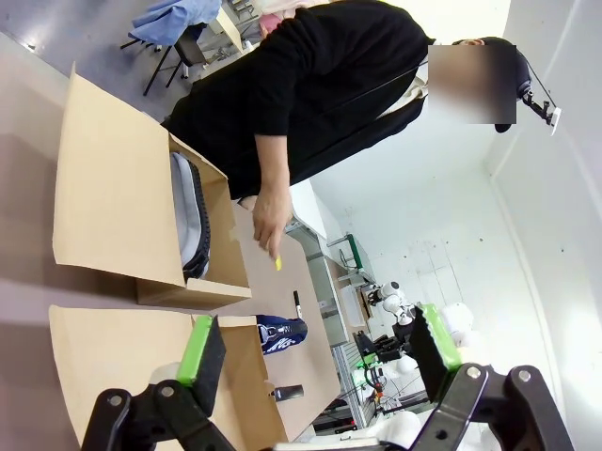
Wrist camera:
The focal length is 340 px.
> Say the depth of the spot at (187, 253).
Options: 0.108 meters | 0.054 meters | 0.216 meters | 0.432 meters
0.432 meters
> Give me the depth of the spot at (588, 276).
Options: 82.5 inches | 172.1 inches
82.5 inches
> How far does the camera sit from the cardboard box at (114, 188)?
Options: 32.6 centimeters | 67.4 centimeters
32.6 centimeters
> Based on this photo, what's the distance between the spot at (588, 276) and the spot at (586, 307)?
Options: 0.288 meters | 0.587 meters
0.288 meters
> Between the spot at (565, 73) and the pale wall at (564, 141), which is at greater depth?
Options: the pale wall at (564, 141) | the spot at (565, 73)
the pale wall at (564, 141)
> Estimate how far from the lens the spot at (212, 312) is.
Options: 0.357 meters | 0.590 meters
0.590 meters
